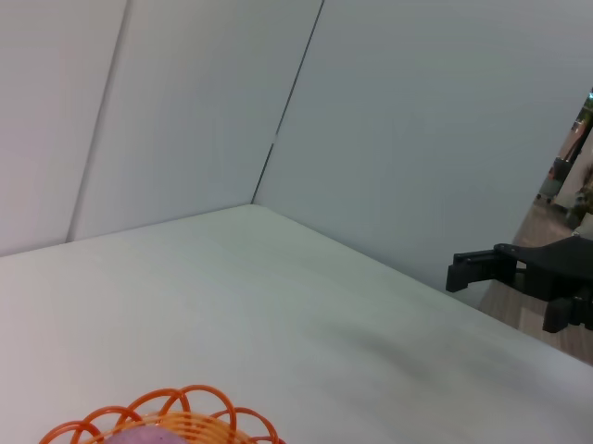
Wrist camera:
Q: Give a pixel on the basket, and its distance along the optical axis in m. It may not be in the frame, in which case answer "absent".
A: (171, 421), 0.341m
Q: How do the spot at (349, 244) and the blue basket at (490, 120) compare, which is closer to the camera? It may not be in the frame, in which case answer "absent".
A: absent
